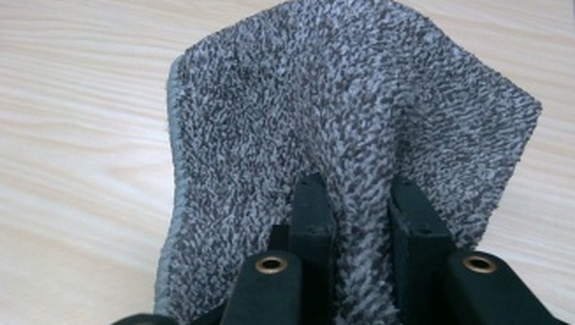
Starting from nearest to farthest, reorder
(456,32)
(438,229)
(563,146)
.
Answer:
1. (438,229)
2. (563,146)
3. (456,32)

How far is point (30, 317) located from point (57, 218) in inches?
2.34

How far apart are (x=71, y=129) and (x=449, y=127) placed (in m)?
0.268

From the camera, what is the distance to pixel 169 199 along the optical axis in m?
0.248

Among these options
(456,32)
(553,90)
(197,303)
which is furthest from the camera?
(456,32)

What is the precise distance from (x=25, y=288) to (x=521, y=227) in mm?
287

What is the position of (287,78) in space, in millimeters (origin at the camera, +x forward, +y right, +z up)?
(145, 0, 31)

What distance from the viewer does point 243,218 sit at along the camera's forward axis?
13.0 cm

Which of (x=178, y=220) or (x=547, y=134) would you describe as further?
(x=547, y=134)

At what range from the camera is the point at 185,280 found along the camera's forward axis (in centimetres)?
11.1

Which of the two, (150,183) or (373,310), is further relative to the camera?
(150,183)

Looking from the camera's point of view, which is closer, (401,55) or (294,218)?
(294,218)

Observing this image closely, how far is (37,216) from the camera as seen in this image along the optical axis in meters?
0.249

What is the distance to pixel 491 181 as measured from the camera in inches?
4.55

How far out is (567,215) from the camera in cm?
21.7

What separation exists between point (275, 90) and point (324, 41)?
27 millimetres

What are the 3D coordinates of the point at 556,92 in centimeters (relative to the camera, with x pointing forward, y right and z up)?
(27.6, 20.5, 5.4)

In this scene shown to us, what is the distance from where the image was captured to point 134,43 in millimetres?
345

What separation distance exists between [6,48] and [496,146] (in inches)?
15.65

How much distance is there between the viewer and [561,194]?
22.6cm

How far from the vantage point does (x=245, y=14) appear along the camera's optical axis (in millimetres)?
358

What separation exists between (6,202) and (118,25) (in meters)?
0.184

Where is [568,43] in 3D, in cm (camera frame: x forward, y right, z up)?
(30.7, 23.8, 10.2)
